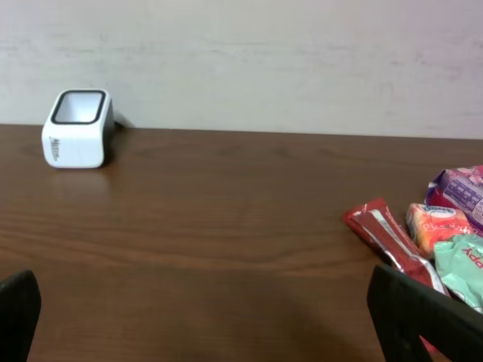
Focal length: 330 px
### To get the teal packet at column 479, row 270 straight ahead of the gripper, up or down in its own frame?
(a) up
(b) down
(b)

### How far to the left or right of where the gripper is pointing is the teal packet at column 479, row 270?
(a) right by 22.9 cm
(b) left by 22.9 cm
(a)

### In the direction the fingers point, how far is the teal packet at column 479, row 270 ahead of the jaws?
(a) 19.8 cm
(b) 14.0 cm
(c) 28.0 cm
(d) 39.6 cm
(b)

